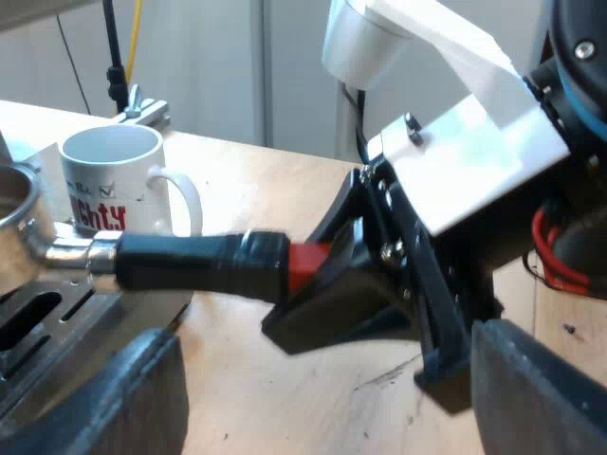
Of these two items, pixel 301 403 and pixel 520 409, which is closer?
pixel 520 409

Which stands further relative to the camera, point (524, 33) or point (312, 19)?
point (312, 19)

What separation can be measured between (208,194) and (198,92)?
0.760 meters

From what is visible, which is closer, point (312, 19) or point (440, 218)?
point (440, 218)

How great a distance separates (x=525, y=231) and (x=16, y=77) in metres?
1.388

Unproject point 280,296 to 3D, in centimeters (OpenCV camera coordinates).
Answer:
(-1.3, 2.2, 23.3)

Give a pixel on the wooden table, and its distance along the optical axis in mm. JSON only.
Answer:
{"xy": [284, 398], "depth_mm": 378}

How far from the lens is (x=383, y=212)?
0.213 metres

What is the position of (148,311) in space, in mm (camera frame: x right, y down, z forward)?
(-109, 46, 385)

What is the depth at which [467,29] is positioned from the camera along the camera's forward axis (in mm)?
188

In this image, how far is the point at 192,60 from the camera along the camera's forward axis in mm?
1245

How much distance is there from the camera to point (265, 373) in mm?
395

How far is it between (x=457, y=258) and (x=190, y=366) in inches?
10.05

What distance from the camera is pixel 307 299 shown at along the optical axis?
222 mm

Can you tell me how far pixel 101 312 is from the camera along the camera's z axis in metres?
0.357

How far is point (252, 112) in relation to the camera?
1.274 meters

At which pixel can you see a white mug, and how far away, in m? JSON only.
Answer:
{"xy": [114, 180], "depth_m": 0.448}

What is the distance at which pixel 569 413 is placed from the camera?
0.080 m

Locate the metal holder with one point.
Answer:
(19, 205)

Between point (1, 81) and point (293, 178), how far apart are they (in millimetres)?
1018
